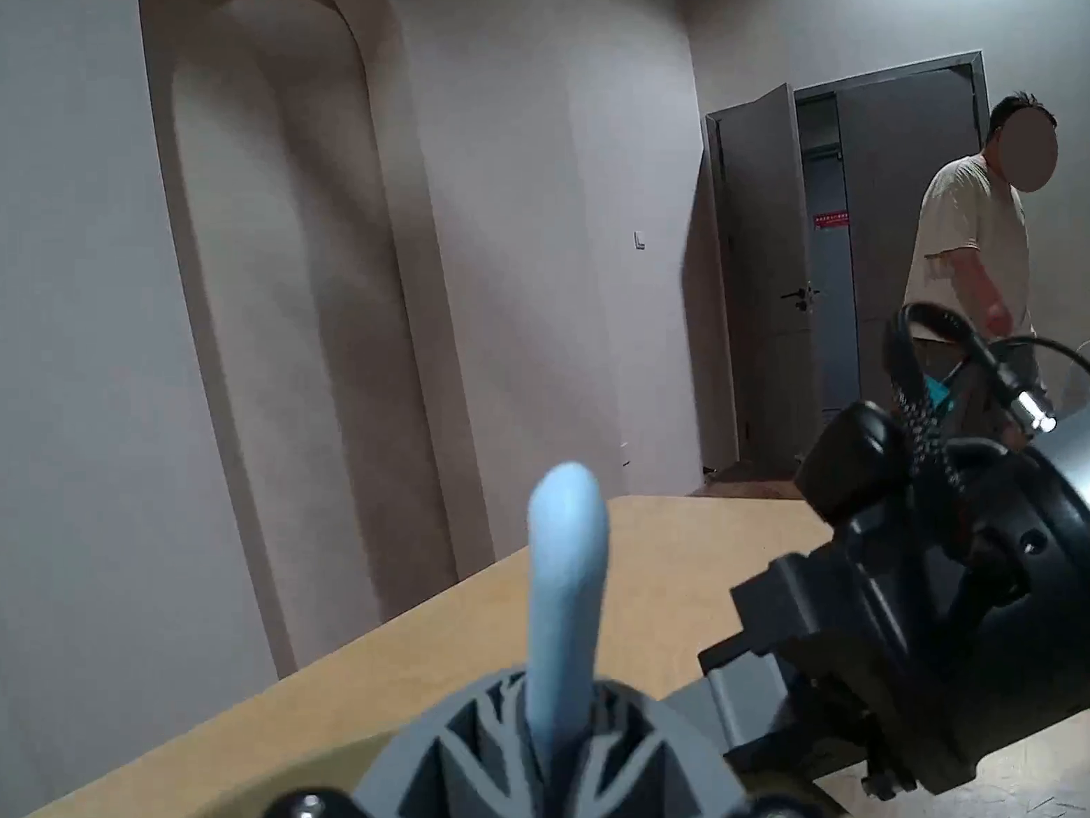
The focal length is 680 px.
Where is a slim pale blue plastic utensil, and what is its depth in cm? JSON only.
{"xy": [562, 568], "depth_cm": 8.7}
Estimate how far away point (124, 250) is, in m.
1.238
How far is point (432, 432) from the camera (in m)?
2.141
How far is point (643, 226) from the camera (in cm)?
343.8
